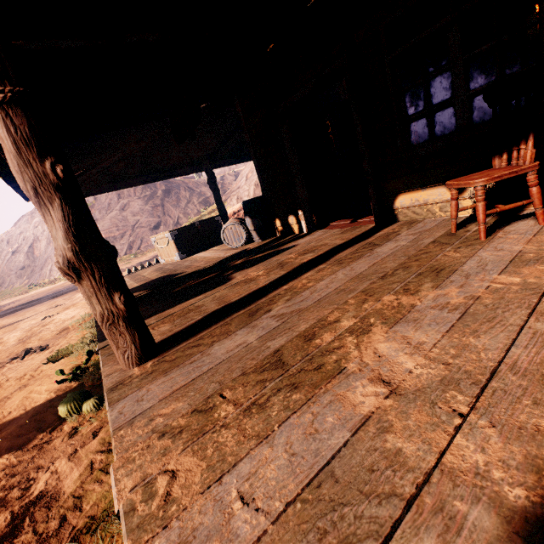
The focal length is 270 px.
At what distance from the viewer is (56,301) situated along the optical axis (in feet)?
49.2

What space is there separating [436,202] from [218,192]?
7.28m

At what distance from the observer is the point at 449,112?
9.45 meters

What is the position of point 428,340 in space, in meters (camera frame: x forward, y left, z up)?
(1.36, -0.78, -0.34)

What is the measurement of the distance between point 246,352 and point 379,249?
1.98 meters

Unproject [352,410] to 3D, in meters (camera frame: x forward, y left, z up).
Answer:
(1.10, -0.33, -0.56)

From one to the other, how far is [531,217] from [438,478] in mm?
2875

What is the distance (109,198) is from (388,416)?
4589 cm

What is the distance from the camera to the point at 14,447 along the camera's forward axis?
129 inches

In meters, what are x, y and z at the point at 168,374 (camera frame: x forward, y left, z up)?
(1.82, 0.69, -0.69)

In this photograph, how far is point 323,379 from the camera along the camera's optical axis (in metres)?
1.32

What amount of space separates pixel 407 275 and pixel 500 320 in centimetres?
84

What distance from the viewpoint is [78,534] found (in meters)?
1.98

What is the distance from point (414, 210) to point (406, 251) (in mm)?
1332

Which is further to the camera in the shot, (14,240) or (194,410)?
(14,240)

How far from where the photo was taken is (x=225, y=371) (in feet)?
5.46

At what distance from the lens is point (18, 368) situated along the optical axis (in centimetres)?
602

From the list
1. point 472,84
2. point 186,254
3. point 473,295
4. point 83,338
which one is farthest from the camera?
point 472,84

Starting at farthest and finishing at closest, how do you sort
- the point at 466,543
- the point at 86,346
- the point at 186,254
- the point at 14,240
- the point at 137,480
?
1. the point at 14,240
2. the point at 186,254
3. the point at 86,346
4. the point at 137,480
5. the point at 466,543

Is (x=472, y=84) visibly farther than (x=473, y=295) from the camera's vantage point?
Yes

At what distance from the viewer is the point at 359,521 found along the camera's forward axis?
2.45 ft

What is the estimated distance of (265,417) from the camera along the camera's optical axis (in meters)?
1.20

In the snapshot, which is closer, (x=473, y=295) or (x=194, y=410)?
(x=194, y=410)
